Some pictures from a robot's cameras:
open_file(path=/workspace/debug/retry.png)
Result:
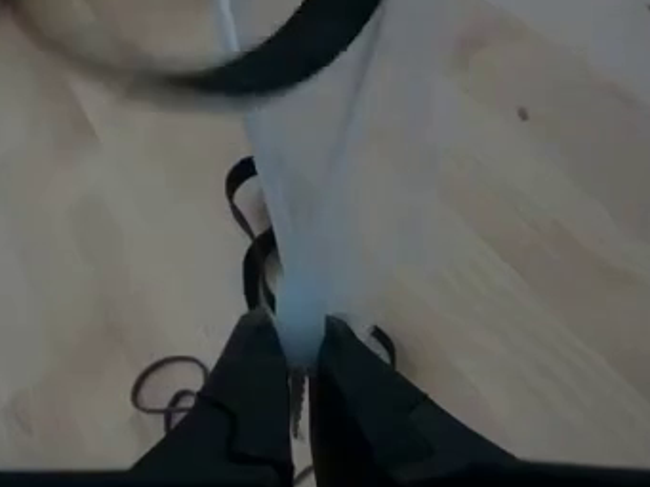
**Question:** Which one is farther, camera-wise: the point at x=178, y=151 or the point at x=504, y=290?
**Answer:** point at x=178, y=151

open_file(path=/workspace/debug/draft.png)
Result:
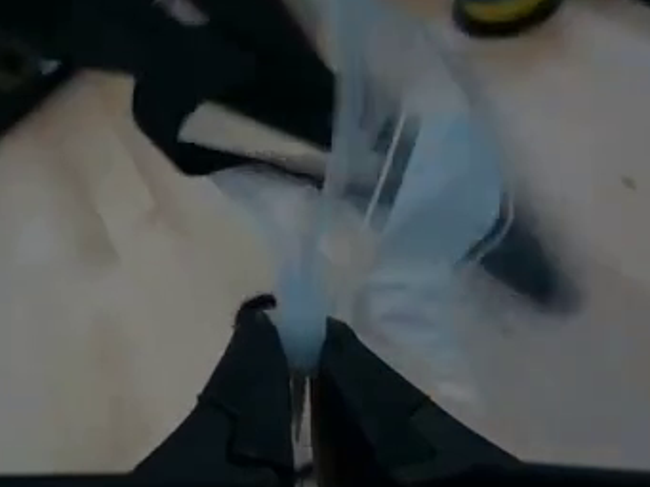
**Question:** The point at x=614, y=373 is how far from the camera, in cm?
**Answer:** 28.2

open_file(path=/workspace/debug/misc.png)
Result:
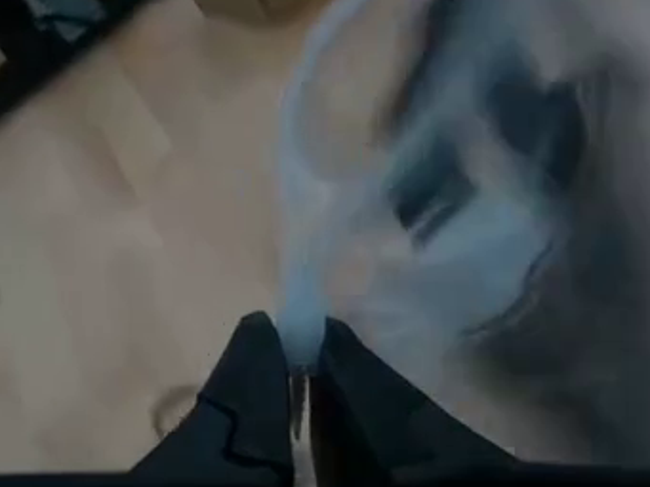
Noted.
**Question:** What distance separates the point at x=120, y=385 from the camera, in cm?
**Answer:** 35.0

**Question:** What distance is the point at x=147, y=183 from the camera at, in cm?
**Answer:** 44.4

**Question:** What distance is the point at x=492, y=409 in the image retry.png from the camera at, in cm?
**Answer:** 25.0

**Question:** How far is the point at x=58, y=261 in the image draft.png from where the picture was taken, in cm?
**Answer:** 44.8

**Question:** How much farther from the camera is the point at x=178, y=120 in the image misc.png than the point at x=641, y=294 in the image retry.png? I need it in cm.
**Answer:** 22.2

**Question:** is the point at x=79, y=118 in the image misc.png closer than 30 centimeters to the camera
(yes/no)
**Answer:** no

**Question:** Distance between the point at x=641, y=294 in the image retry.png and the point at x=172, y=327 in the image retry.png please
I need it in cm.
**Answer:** 20.7

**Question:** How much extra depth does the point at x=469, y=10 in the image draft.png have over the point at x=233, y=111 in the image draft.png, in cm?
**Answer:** 27.6

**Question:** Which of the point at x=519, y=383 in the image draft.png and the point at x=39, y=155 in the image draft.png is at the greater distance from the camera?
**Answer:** point at x=39, y=155 in the image draft.png

